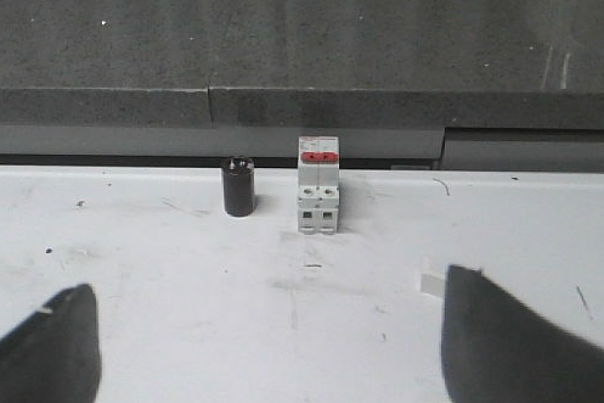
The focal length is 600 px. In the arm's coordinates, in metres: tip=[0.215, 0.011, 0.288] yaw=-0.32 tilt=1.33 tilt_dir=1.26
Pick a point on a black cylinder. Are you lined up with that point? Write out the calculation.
Black cylinder: at (238, 167)
Where the gripper would land if it went straight down: below the image
Offset right in the image ≈ -0.037 m
Offset up in the image ≈ 0.357 m
Image right, in the arm's axes = (cos(yaw), sin(yaw)) = (cos(-0.32), sin(-0.32)) = (0.949, -0.315)
Image up, in the arm's axes = (-sin(yaw), cos(yaw)) = (0.315, 0.949)
Move = offset right × image right + offset up × image up = -0.037 × (0.949, -0.315) + 0.357 × (0.315, 0.949) = (0.077, 0.350) m
Target = tip + move = (0.215, 0.011) + (0.077, 0.350) = (0.292, 0.361) m
Length of the move = √(0.077² + 0.350²) = 0.358 m
Lined up (within 0.02 m)? 0.358 ≥ 0.02, so no
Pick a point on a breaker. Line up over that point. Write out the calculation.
Breaker: at (320, 157)
Where the gripper would land if it went straight down: below the image
Offset right in the image ≈ 0.034 m
Offset up in the image ≈ 0.342 m
Image right, in the arm's axes = (cos(yaw), sin(yaw)) = (cos(-0.32), sin(-0.32)) = (0.949, -0.315)
Image up, in the arm's axes = (-sin(yaw), cos(yaw)) = (0.315, 0.949)
Move = offset right × image right + offset up × image up = 0.034 × (0.949, -0.315) + 0.342 × (0.315, 0.949) = (0.140, 0.314) m
Target = tip + move = (0.215, 0.011) + (0.140, 0.314) = (0.355, 0.325) m
Length of the move = √(0.140² + 0.314²) = 0.344 m
Lined up to begin with (within 0.02 m)? 0.344 ≥ 0.02, so no
